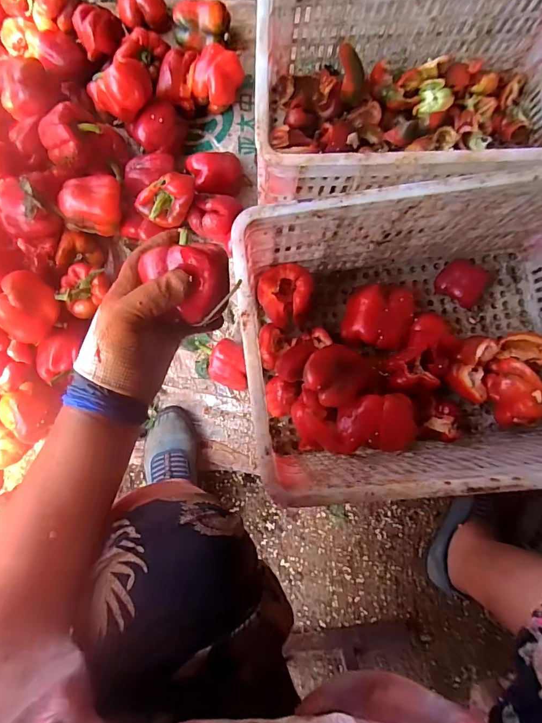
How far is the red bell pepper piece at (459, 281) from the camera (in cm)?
73.1
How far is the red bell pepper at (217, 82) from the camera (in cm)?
80.0
